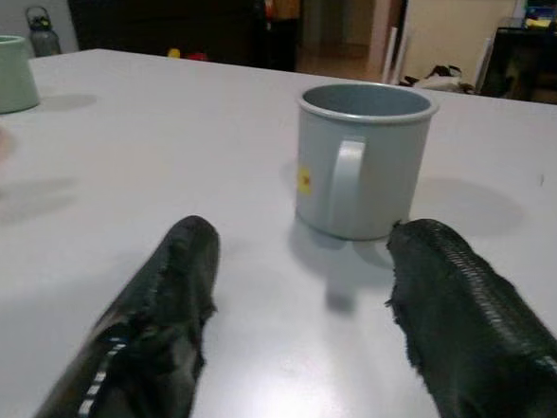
Question: Looking at this photo, what's the depth of pixel (54, 269)?
Answer: about 0.216 metres

Question: At what distance from the camera does pixel (320, 99) appear?
Answer: about 0.250 metres

Question: In this image, which is closer: pixel (94, 175) or pixel (419, 338)?
Answer: pixel (419, 338)

Question: I'd like the distance from the camera to pixel (103, 228).
Answer: about 0.251 metres

Question: What is the distance between the camera and pixel (278, 295)?
Answer: about 0.198 metres

